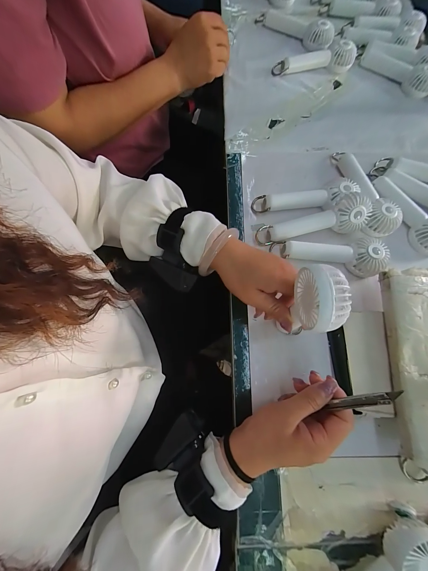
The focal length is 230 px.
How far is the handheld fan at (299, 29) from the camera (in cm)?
47.4
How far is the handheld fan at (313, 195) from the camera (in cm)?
35.4
